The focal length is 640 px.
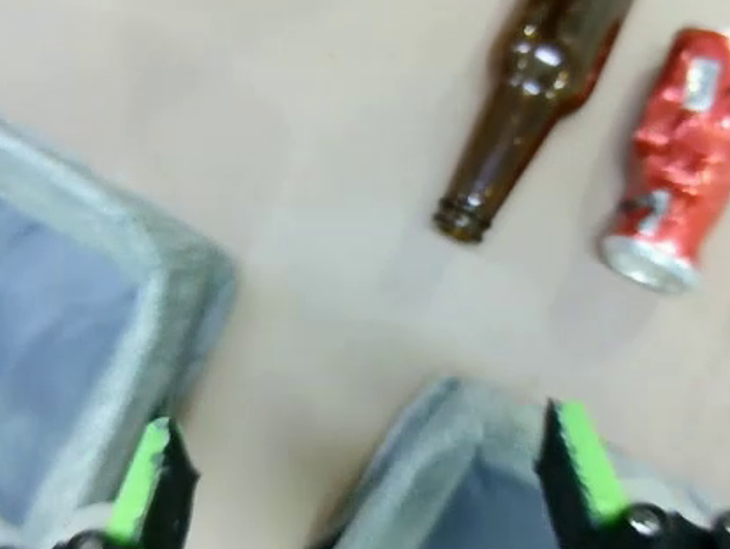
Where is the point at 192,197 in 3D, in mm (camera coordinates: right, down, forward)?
(-85, -38, 307)

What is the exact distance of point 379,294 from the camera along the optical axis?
1.006 ft

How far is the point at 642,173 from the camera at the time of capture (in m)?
0.28

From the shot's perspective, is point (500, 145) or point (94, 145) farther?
point (94, 145)

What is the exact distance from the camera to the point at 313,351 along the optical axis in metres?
0.30

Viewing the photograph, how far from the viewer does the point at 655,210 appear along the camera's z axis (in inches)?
10.54

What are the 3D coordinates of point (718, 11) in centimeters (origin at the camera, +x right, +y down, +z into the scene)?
(21.2, -15.6, 32.0)

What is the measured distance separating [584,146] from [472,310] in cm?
10.3

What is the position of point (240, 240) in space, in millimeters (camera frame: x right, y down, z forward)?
(-60, -17, 306)

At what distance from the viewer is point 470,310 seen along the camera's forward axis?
0.31m

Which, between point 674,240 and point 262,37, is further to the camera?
point 262,37

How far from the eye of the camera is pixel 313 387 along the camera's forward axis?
304mm

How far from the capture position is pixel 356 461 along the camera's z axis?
0.30 m

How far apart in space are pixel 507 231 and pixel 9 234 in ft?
0.84

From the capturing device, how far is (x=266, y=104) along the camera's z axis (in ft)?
1.02

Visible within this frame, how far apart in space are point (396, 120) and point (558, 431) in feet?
0.70

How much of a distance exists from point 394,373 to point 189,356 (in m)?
0.10

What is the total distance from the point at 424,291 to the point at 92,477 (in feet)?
0.57

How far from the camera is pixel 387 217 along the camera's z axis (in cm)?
30.9

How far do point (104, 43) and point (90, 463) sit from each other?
0.729 ft
